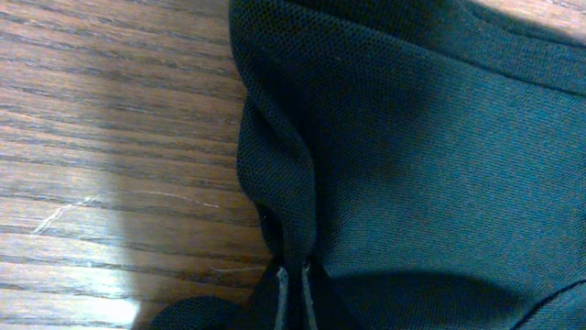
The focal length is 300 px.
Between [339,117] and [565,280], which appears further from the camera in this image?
[565,280]

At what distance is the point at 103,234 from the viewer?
8.4cm

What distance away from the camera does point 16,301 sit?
0.084m

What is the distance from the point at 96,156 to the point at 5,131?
2.1 cm

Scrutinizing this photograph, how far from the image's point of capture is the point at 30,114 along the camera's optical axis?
0.074 m

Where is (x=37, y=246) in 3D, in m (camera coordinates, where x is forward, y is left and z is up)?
(0.081, 0.071, -0.022)

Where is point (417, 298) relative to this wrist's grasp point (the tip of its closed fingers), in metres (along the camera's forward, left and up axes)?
(0.009, -0.044, -0.013)

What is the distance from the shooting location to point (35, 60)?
0.072 m

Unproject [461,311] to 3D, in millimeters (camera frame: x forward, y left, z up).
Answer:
(108, -61, -53)

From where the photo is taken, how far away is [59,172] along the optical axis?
7.8 centimetres

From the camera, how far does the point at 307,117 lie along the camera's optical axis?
0.085 metres

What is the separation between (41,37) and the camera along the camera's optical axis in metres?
0.071

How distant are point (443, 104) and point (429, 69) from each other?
0.012 meters

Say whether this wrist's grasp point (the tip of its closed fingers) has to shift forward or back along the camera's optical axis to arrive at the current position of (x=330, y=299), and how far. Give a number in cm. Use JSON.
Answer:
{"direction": "back", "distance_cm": 3.1}

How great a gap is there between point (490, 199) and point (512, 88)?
0.120ft

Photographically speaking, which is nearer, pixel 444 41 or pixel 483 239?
pixel 444 41

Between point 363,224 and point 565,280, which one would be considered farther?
point 565,280

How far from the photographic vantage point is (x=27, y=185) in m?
0.078

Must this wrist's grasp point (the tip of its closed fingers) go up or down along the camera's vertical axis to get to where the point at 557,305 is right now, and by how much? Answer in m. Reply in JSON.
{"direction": "down", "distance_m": 0.022}

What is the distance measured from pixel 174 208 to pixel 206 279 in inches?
0.98

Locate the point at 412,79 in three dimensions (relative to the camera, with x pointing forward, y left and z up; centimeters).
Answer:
(8.4, -3.3, 2.4)

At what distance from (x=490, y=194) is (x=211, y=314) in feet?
0.328

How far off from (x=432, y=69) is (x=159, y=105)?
0.250ft

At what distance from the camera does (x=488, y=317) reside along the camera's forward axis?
111mm

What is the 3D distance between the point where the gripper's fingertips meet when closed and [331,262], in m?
0.013
